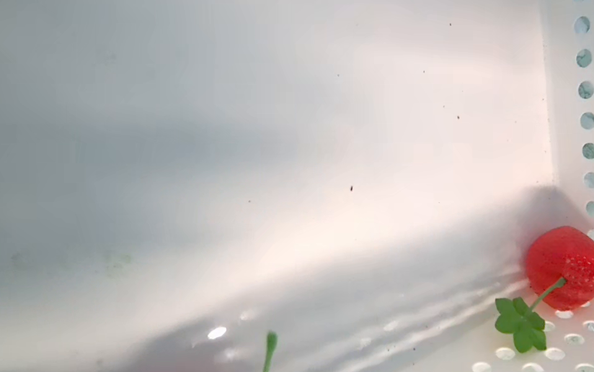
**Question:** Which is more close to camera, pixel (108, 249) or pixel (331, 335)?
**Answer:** Pretty sure it's pixel (108, 249).

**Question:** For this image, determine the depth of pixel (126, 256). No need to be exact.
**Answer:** Roughly 0.14 m from the viewpoint.

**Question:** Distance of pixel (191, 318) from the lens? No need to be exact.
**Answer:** Depth: 0.15 m.

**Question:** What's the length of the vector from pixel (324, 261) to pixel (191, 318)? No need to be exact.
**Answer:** approx 0.05 m

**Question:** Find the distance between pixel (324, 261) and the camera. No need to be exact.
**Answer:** Somewhere near 0.16 m.

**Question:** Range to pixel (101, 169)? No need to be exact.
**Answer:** Looks like 0.14 m.

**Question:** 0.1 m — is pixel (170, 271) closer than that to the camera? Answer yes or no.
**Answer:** No.

